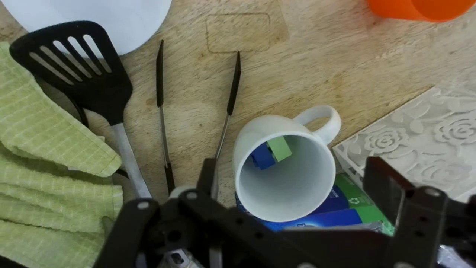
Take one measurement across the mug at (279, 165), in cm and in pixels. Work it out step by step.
Actual span ≈ 9.1 cm
Edges: (233, 171), (333, 160)
Span in the image = √((333 − 233)² + (171 − 160)²) = 101 px
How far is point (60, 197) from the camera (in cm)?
31.1
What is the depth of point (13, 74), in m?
0.278
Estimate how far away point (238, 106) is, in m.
0.335
